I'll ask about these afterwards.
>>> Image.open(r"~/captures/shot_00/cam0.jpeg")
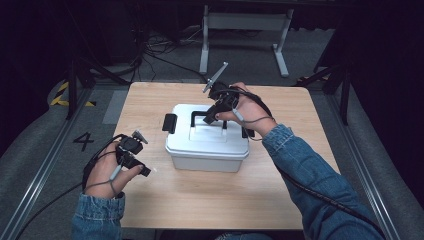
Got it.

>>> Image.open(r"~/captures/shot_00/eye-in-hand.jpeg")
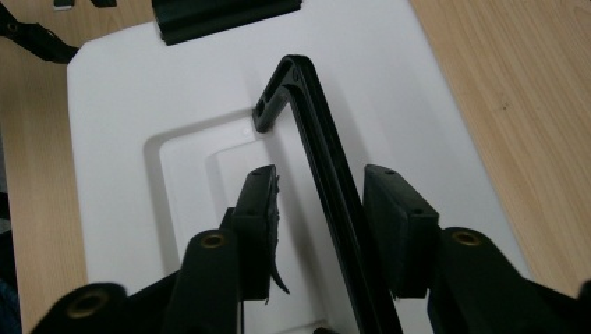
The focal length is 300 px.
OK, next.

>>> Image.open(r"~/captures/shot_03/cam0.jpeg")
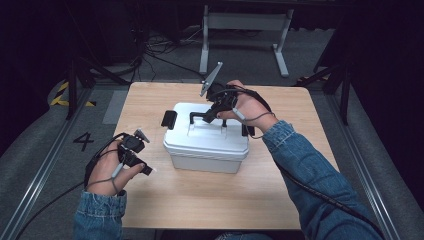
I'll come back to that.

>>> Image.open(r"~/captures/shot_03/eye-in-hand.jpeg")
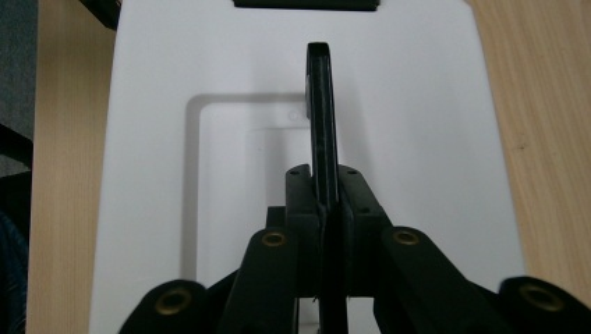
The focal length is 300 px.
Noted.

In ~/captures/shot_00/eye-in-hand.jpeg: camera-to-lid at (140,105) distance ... 16 centimetres
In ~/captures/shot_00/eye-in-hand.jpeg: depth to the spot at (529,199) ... 26 centimetres
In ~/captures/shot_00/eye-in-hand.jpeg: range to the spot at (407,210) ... 7 centimetres
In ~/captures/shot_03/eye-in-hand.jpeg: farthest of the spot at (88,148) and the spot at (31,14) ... The spot at (31,14)
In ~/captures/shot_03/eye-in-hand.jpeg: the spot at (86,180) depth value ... 29 centimetres
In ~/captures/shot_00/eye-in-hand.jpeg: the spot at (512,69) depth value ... 29 centimetres
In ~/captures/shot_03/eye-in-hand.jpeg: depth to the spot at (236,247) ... 12 centimetres
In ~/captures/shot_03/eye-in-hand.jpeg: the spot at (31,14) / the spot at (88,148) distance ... 125 centimetres
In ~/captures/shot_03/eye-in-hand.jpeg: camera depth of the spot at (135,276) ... 11 centimetres
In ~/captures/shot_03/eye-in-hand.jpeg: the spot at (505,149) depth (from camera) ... 29 centimetres
